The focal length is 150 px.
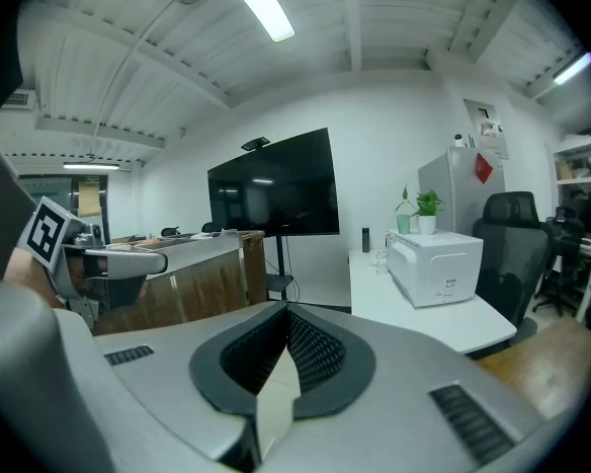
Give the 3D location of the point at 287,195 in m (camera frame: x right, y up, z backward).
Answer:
(-0.053, 0.288, -1.059)

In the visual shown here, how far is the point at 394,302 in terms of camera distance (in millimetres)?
572

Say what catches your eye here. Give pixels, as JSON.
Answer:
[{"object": "ribbed white ceiling", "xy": [394, 32]}]

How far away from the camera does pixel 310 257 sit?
162.8cm

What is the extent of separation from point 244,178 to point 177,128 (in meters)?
2.29

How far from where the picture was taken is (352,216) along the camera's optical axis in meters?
1.44

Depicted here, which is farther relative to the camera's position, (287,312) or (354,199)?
(354,199)

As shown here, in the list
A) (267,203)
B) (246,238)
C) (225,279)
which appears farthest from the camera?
(267,203)

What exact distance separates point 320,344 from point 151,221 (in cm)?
404.3

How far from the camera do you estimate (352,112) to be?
125.4cm

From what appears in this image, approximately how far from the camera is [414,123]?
108.4 centimetres

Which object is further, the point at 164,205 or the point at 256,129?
the point at 164,205

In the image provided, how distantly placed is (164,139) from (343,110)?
10.718 feet

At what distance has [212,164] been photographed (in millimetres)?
1848

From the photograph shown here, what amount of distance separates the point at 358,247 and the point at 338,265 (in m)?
0.28

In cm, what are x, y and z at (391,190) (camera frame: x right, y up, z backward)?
(91.5, 42.1, -129.2)

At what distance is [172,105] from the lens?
134.3 centimetres

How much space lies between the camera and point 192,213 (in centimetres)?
208.0
